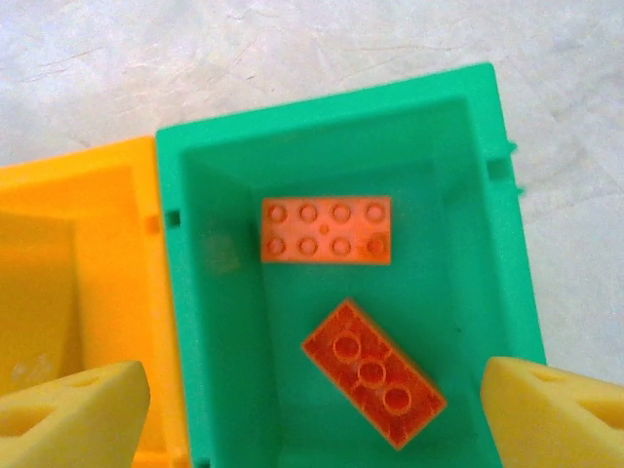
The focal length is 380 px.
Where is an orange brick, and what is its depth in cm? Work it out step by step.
Pixel: (377, 377)
Edge pixels: (324, 321), (424, 426)
Span in pixels = sqrt((424 - 324)^2 + (426 - 321)^2) = 145 px
True span ≈ 6.4 cm
Distance from the camera = focal length * true span / span in pixels = 380 * 6.4 / 145 = 16.8 cm
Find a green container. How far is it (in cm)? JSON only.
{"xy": [423, 141], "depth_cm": 16.4}
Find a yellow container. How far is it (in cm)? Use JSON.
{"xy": [85, 292], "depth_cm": 23.3}
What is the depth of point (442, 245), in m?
0.193
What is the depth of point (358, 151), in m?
0.168
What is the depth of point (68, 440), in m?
0.065
